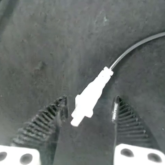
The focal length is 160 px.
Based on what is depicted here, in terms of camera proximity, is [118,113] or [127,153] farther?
[118,113]

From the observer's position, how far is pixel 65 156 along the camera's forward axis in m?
0.166

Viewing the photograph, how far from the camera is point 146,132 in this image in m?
0.088

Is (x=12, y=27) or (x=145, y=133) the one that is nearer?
(x=145, y=133)

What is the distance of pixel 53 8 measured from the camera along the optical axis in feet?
0.376

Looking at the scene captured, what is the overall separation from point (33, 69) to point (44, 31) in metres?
0.034

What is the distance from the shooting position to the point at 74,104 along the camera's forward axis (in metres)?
0.142

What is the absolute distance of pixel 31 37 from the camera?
12.5 centimetres

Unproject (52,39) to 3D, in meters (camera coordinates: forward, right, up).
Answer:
(0.123, -0.024, 0.034)

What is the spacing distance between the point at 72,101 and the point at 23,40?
66 mm

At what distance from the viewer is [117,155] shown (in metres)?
0.074

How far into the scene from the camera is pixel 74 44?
122 mm

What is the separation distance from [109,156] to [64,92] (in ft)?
0.262

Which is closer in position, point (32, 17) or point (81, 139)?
point (32, 17)

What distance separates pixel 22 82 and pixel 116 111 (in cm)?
8.7

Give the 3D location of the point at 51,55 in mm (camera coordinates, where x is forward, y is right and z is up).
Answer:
(128, -26, 23)

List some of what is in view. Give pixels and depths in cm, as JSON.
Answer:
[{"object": "white plug", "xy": [89, 98], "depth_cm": 12.5}]

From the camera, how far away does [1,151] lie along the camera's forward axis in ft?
0.244
